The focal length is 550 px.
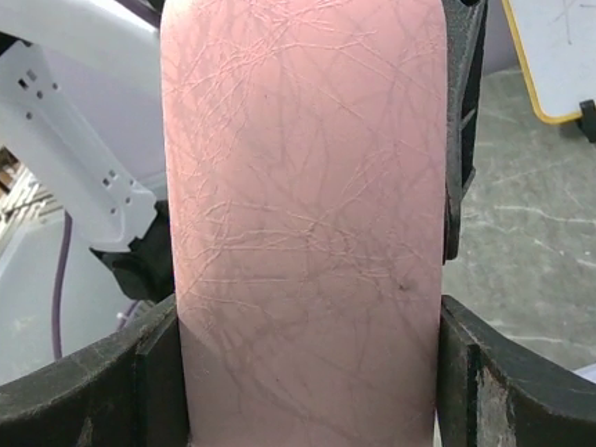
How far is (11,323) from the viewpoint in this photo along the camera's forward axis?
2.764 feet

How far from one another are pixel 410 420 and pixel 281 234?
0.175 feet

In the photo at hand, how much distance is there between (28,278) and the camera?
906 millimetres

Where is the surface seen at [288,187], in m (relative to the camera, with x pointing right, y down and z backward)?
(-0.002, -0.007, -0.107)

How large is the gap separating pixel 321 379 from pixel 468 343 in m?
0.034

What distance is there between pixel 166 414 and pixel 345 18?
0.283ft

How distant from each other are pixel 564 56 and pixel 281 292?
1.747 feet

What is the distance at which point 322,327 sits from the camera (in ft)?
0.381

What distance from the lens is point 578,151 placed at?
523 millimetres

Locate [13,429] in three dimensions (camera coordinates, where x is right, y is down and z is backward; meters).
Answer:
(-0.034, 0.025, -0.067)

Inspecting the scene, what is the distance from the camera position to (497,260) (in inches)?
19.23

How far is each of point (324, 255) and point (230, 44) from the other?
0.045m

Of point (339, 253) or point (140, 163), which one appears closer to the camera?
point (339, 253)

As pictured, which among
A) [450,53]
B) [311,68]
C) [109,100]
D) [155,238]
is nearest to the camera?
[311,68]

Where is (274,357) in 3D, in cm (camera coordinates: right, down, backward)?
(-0.5, 2.9, -11.8)

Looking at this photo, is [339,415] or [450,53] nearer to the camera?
[339,415]

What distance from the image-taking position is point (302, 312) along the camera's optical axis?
0.115 meters

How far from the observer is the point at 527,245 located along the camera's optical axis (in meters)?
0.483

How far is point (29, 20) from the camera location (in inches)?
12.95

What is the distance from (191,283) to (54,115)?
0.378m

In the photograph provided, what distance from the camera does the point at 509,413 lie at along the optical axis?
0.263 feet

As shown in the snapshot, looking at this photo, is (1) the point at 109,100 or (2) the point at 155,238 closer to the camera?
(2) the point at 155,238

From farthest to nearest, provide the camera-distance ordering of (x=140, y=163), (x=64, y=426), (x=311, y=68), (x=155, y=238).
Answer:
(x=140, y=163), (x=155, y=238), (x=311, y=68), (x=64, y=426)
